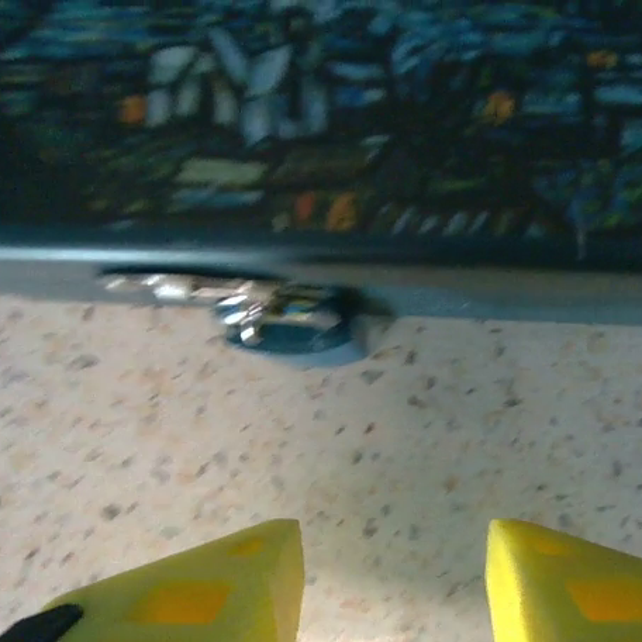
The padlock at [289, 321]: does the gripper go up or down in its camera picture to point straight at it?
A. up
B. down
A
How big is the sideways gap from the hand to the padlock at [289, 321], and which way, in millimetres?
17 mm left
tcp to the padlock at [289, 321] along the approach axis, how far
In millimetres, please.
13 mm
